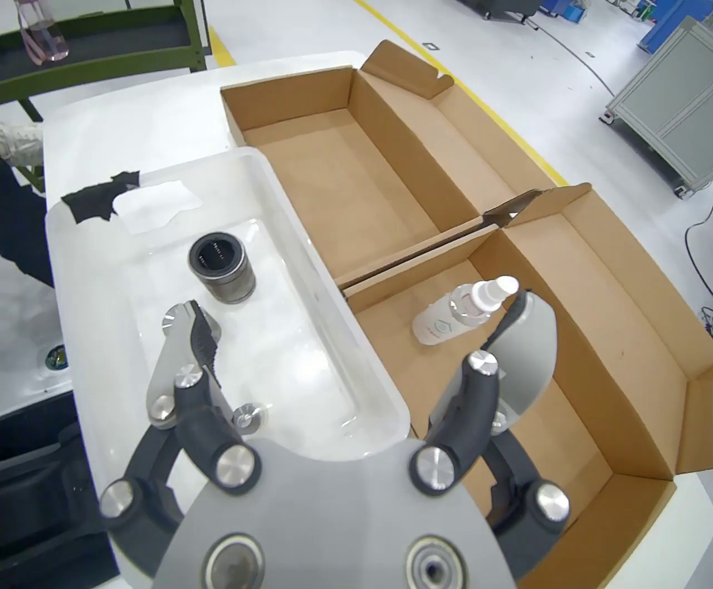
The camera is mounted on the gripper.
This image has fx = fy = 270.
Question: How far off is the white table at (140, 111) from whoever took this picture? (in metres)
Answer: It's 0.400 metres away.

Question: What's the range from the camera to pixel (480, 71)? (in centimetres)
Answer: Roughly 182.4 centimetres from the viewpoint.

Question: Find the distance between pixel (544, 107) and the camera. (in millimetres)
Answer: It's about 1765 millimetres away.

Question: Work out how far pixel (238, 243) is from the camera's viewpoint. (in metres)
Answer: Its depth is about 0.249 metres.

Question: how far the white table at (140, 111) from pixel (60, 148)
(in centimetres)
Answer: Estimated: 12.4 centimetres.

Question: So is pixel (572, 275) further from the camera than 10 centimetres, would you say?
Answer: yes

